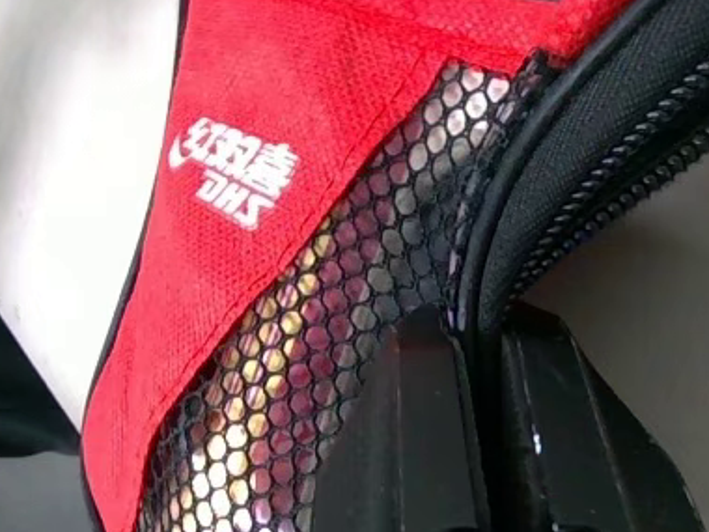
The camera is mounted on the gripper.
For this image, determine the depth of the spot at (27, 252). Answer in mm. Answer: I'd estimate 285 millimetres.
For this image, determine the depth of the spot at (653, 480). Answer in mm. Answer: I'd estimate 64 millimetres.
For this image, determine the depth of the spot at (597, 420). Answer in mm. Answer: I'd estimate 68 millimetres.
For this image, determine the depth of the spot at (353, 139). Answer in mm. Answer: I'd estimate 110 millimetres.
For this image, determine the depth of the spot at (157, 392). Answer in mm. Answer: I'd estimate 137 millimetres.
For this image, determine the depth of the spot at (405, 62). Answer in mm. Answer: I'd estimate 106 millimetres.
